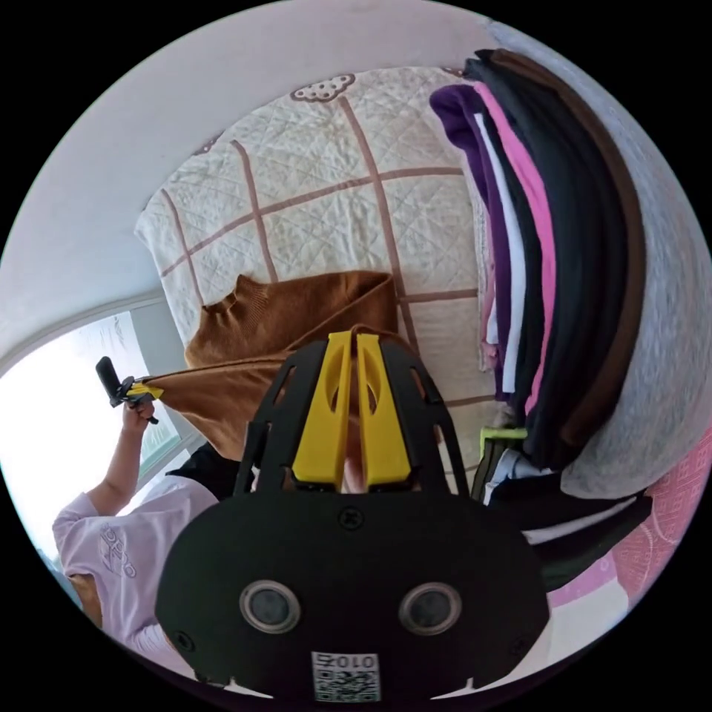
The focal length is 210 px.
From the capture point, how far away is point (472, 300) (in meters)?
0.29

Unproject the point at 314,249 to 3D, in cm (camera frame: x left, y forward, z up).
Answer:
(6.5, 30.6, 18.5)

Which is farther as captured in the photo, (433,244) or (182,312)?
(182,312)

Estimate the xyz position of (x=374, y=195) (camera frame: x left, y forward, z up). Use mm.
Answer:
(-32, 255, 256)

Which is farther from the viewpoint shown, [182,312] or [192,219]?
[182,312]

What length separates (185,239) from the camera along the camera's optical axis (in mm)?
322

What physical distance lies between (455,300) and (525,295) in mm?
150

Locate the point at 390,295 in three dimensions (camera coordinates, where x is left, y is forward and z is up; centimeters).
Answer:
(-5.5, 30.0, 10.1)

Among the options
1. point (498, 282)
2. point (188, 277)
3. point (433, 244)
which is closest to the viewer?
point (498, 282)

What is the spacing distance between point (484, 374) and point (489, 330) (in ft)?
0.37

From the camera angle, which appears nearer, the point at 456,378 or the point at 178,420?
the point at 456,378

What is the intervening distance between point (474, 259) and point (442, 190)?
0.12m

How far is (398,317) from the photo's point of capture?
12.72 inches

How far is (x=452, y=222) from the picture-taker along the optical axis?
0.25 metres

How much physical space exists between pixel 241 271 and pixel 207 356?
0.667 feet

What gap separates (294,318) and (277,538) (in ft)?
1.10

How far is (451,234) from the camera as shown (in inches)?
10.09

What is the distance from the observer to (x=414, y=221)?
26.0 centimetres

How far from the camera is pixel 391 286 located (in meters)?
0.30

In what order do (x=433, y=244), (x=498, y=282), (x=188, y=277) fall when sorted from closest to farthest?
(x=498, y=282) < (x=433, y=244) < (x=188, y=277)

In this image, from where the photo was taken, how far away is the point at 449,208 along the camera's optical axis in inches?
9.47

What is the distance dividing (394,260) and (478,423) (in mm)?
352

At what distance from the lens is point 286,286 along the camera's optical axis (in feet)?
1.08
